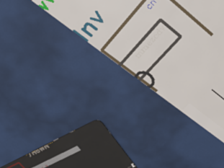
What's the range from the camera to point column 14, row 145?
20.1 cm
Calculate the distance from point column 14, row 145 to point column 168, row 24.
10.0 cm
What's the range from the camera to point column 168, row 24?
16.5 cm
